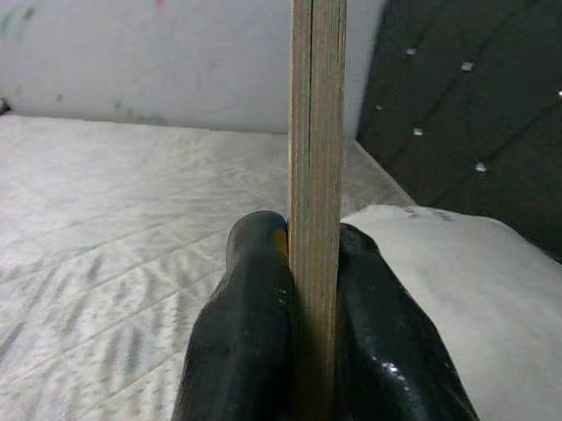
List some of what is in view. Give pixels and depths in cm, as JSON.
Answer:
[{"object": "book", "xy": [316, 127], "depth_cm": 7.4}]

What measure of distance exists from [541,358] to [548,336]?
0.03 meters

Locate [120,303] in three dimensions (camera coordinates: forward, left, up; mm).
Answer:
(603, 246, -143)

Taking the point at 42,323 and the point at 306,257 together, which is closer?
the point at 306,257

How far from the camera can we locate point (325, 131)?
74 millimetres

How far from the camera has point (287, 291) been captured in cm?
6.7

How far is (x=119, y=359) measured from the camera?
514 millimetres

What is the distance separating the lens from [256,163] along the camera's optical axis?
1.17 m

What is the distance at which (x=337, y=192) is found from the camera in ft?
0.24

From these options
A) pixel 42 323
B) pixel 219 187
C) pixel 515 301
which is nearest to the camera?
pixel 515 301

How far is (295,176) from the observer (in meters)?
0.07

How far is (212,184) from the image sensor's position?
1.01 metres

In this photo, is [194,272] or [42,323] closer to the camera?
[42,323]

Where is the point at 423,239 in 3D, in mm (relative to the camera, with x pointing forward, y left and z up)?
(600, -214, -44)

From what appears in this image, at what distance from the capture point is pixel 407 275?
532 millimetres

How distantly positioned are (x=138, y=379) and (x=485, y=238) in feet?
1.72

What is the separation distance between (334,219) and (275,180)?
1.01 m

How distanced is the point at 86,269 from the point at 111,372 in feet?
0.74
